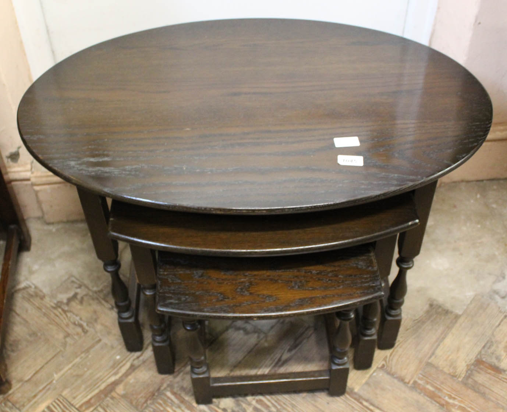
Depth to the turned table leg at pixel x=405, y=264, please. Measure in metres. 1.647
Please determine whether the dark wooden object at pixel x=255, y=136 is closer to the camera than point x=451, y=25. yes
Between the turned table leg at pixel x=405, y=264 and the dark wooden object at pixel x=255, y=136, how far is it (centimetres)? 40.6
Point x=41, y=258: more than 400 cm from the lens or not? no
